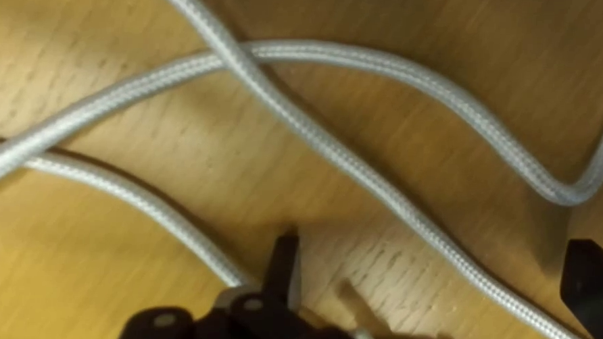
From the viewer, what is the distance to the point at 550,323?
0.535ft

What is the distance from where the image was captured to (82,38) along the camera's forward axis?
142 millimetres

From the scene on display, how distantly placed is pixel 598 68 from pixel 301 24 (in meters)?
0.091

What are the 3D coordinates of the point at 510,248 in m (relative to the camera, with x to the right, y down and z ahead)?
(0.069, 0.026, 0.159)

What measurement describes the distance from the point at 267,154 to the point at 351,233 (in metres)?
0.037

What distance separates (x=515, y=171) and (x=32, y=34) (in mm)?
145

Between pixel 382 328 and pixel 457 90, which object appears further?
pixel 382 328

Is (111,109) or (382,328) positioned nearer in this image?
(111,109)

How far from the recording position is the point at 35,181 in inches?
5.93

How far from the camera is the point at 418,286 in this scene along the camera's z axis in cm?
16.1

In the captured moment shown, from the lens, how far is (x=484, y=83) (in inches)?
5.78

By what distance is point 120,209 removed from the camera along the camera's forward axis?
0.502ft

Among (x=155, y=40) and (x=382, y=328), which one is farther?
(x=382, y=328)

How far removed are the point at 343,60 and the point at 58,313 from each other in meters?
0.118

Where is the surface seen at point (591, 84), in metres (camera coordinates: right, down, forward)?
(0.089, -0.026, 0.147)

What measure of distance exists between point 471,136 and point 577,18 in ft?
0.151

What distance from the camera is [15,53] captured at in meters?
0.143

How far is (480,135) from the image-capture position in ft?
0.490

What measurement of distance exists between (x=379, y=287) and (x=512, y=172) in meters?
0.057

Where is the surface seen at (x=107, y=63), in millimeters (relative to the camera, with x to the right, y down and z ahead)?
(-54, -30, 144)

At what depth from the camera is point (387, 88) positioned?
0.147m
